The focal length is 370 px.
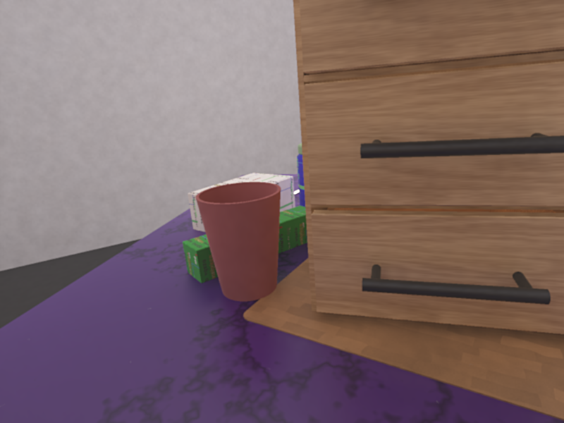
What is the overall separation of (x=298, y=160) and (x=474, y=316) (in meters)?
0.362

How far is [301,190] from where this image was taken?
610 mm

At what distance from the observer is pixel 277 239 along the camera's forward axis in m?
0.393

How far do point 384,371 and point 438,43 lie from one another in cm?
24.4

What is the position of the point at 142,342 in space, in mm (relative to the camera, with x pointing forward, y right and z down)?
(341, -130, 122)

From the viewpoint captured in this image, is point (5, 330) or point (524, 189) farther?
point (5, 330)

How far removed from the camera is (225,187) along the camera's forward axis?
42.5 centimetres

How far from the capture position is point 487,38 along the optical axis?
0.812 feet

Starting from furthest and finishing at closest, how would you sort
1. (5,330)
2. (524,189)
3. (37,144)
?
(37,144), (5,330), (524,189)

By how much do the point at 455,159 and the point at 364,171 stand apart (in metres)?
0.067

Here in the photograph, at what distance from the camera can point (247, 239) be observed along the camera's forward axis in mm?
363

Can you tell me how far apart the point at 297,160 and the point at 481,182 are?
13.92 inches

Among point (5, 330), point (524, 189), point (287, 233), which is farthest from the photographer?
point (287, 233)

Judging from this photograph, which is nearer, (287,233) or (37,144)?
(287,233)

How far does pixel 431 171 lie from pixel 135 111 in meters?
2.738

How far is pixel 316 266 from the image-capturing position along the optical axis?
337 mm

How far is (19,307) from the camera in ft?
6.554

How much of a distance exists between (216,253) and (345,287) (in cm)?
13.6

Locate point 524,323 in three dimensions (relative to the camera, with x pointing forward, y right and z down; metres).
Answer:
(0.302, 0.199, 0.093)

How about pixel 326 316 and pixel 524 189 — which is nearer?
pixel 524 189

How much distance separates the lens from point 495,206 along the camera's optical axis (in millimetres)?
280

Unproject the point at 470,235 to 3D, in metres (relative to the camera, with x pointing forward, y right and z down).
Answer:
(0.291, 0.150, 0.019)

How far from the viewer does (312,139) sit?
301mm
